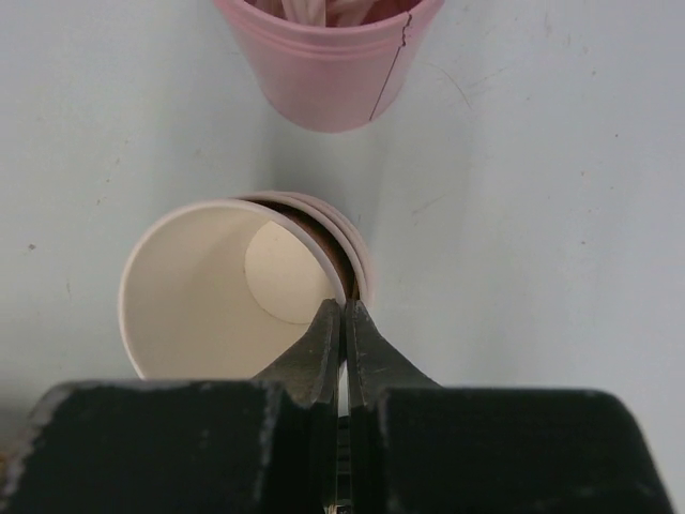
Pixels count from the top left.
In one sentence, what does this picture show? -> A dark two-fingered gripper is at the rim of a white paper-like cup on a pale surface, with a cracked pink container nearby.
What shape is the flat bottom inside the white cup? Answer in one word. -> Round
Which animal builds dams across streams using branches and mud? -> The beaver
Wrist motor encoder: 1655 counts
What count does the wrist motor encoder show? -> 1655 counts
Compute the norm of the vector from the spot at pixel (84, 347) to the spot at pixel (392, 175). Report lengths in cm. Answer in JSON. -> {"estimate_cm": 24.6}
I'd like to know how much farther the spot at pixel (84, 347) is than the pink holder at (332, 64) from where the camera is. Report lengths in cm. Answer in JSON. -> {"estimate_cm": 13.6}
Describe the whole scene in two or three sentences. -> The view looks down at a pale, slightly marked surface. A white cup lies in front of the dark gripper fingers, with more rims showing behind its own. At the top edge is a pink container with a dark crack down its side and some pale pink items inside.
